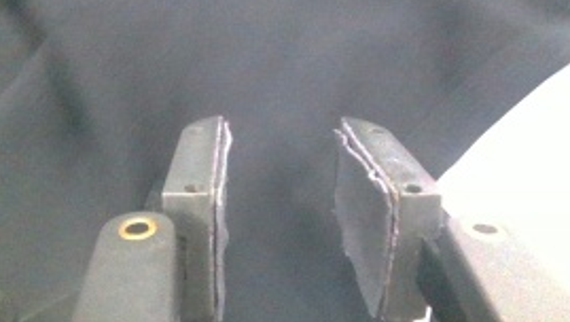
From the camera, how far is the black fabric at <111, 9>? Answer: Depth: 18.2 cm.
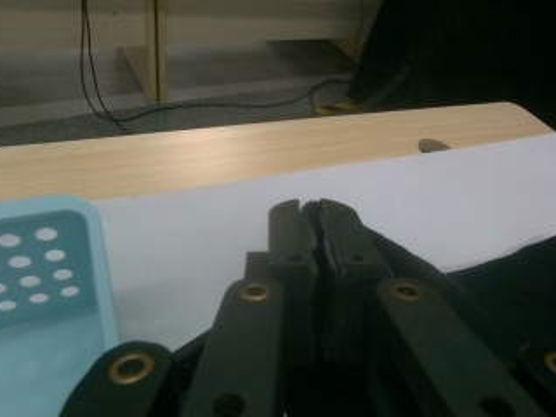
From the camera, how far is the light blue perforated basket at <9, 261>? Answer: Depth: 17.3 cm.
